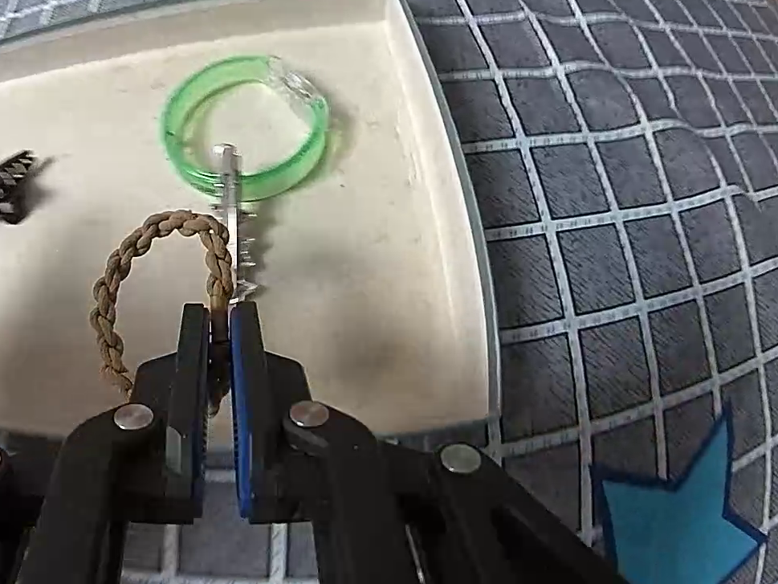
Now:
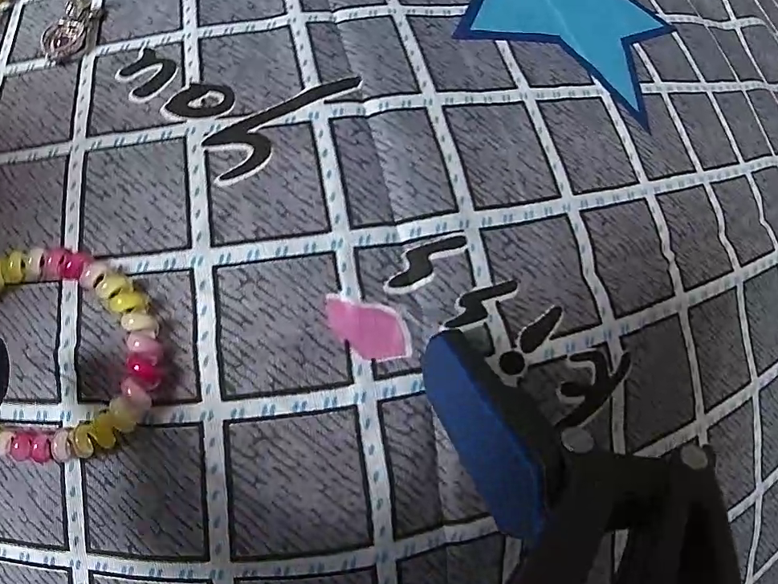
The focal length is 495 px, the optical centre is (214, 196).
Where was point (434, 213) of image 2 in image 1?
out of view
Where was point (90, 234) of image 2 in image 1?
out of view
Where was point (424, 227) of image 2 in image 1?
out of view
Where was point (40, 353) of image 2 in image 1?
out of view
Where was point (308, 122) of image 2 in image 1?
out of view
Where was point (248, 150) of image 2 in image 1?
out of view
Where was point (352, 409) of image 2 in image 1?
out of view
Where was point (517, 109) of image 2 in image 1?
out of view
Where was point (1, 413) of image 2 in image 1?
out of view
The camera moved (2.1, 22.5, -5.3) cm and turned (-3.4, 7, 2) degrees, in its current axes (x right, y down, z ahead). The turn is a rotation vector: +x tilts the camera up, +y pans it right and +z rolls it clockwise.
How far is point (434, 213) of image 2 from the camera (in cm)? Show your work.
Same point in image 1: out of view, so can't triangulate
Depth ≈ 13.2 cm
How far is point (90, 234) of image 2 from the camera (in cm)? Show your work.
Same point in image 1: out of view, so can't triangulate
Depth ≈ 14.4 cm
